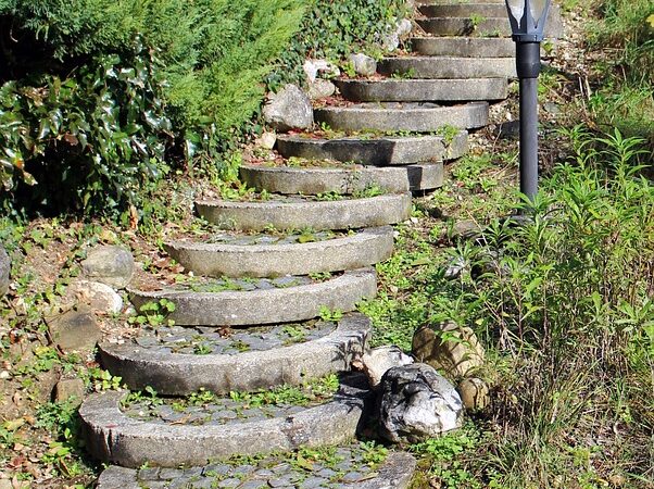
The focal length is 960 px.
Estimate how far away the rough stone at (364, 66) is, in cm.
876.6
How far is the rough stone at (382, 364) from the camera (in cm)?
512.9
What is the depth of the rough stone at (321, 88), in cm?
846.9
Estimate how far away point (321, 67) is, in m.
8.555
